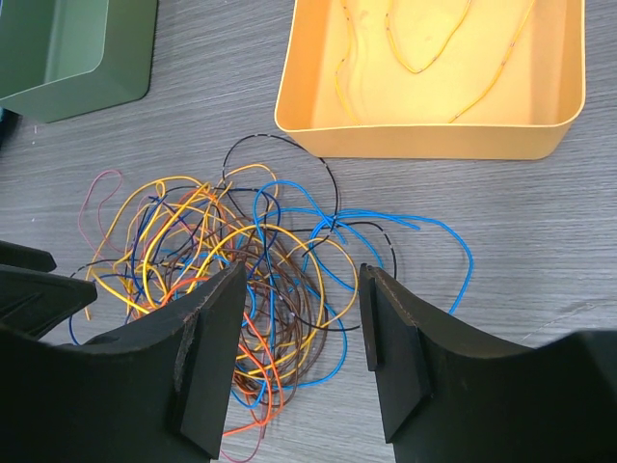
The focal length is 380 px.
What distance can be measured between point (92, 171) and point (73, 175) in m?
0.03

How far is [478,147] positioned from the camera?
0.24m

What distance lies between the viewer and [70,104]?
1.346ft

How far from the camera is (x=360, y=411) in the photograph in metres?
0.27

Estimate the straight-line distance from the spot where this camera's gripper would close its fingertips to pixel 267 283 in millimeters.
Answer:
151

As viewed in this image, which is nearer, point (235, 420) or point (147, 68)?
point (235, 420)

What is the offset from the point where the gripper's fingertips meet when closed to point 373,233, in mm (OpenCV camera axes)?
(50, -16, 133)

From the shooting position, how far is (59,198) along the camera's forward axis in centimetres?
43.0

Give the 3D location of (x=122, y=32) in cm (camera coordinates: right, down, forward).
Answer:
(-18.4, -19.5, 36.7)

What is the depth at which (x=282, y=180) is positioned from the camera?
0.31 meters

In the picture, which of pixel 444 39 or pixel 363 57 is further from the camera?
pixel 363 57

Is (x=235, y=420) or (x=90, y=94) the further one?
(x=90, y=94)

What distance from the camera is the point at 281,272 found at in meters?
0.29

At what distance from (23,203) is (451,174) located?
487 millimetres

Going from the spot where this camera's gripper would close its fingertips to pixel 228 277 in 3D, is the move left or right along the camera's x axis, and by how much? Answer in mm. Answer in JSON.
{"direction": "left", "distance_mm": 25}

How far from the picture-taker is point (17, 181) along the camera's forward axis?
46.6 cm

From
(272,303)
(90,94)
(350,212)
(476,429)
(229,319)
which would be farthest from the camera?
(90,94)

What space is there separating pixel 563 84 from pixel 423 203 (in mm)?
114

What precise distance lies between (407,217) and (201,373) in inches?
8.30

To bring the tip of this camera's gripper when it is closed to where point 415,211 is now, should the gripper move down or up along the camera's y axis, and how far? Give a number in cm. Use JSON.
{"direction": "up", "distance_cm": 3.2}

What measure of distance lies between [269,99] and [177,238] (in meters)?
0.15

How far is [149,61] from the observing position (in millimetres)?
401

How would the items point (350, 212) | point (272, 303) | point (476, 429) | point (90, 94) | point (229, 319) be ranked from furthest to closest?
point (90, 94), point (350, 212), point (272, 303), point (229, 319), point (476, 429)

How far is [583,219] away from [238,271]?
21.9 cm

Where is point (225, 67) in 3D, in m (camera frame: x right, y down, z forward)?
(-0.083, -0.160, 0.366)

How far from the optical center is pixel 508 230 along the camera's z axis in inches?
9.75

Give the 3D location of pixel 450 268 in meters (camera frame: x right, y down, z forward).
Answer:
(0.096, 0.026, 0.257)
